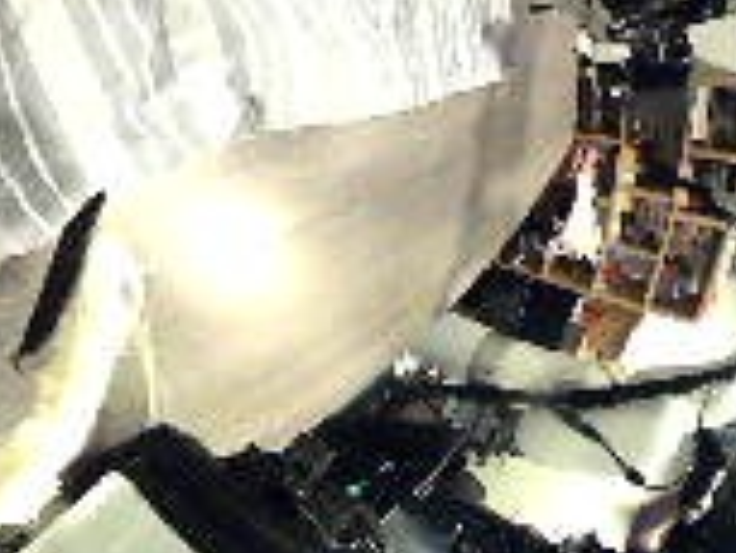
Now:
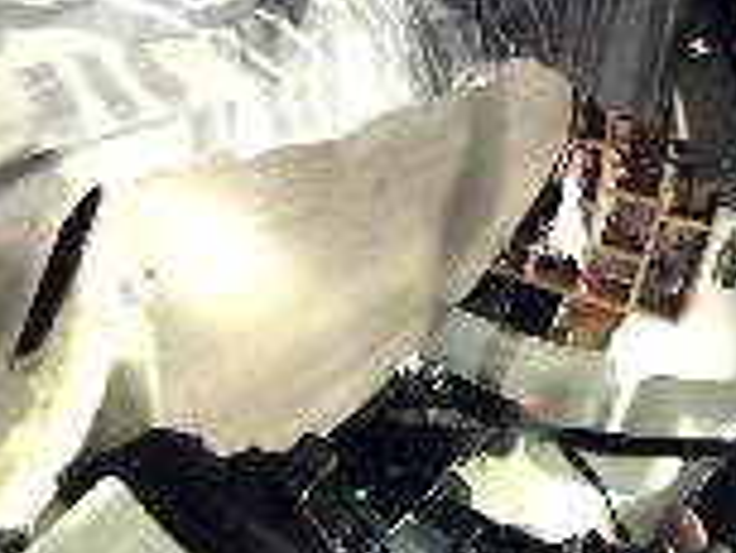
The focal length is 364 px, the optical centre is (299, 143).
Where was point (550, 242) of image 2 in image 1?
[564, 241]
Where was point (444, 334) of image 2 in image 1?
[437, 333]
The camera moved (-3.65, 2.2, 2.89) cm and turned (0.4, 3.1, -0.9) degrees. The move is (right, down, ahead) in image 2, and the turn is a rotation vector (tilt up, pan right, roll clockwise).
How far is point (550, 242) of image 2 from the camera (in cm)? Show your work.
Same point in image 1: (564, 241)
Lens distortion: too large to triangulate
Depth ≈ 140.8 cm
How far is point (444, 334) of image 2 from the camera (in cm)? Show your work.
Same point in image 1: (437, 333)
Lens distortion: too large to triangulate
Depth ≈ 47.3 cm
